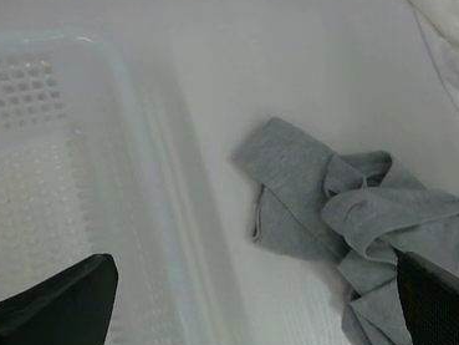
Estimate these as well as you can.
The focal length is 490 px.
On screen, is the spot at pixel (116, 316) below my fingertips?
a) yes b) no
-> a
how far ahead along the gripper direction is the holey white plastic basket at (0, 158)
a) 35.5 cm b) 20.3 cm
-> b
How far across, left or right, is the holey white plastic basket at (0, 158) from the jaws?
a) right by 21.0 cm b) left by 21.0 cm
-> b
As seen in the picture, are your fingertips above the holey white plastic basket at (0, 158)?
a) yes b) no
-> b
